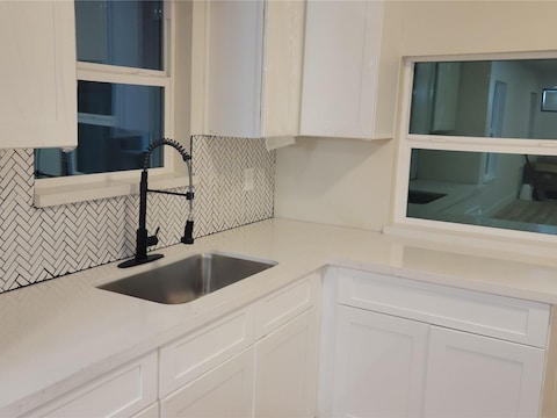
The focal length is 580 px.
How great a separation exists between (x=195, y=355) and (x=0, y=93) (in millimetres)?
889

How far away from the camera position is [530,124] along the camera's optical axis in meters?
2.61

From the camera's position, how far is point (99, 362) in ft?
4.36

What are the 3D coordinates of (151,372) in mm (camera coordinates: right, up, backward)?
(-337, -433, -1523)

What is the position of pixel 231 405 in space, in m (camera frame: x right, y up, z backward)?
(-0.15, -0.64, -1.89)

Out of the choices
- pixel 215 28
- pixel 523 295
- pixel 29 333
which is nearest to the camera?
pixel 29 333

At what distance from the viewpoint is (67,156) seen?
2109mm

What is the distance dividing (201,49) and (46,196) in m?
0.97

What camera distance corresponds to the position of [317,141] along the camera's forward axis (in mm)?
3062

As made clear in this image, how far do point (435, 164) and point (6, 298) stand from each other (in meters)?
2.02

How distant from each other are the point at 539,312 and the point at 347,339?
2.41 ft

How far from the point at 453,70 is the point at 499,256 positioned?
0.88 m

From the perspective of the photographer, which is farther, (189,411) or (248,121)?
(248,121)

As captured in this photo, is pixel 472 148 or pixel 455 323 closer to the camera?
pixel 455 323

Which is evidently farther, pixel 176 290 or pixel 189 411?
pixel 176 290

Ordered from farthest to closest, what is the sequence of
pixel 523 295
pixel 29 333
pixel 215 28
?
pixel 215 28 → pixel 523 295 → pixel 29 333

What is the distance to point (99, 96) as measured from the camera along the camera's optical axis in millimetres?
2245

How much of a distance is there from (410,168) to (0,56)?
6.83 ft

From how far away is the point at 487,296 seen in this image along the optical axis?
213 centimetres

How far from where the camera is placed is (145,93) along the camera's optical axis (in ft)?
8.07

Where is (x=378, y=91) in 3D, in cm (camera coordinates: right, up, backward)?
(44, 52, -259)

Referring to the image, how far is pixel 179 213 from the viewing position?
250 centimetres

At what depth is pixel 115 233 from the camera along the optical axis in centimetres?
218
